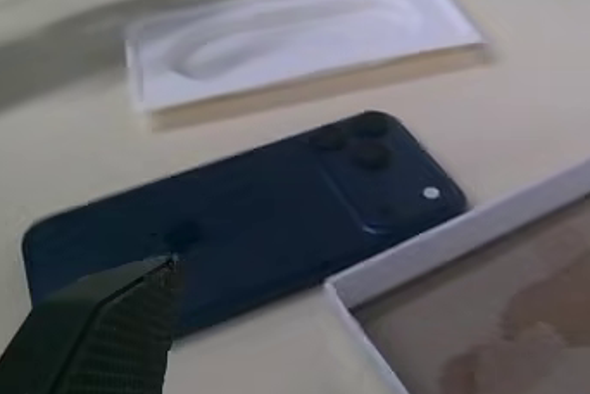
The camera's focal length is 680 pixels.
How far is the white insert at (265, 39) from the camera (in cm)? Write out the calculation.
Real size ~ 17.5 cm
Endpoints: (131, 68), (451, 1)
Size in pixels = sqrt((451 - 131)**2 + (68 - 1)**2) = 327 px
Distance from the camera = focal length * real size / size in pixels = 680 * 17.5 / 327 = 36.4 cm
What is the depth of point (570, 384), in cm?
20.0
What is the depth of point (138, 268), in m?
0.090
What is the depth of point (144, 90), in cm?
33.5
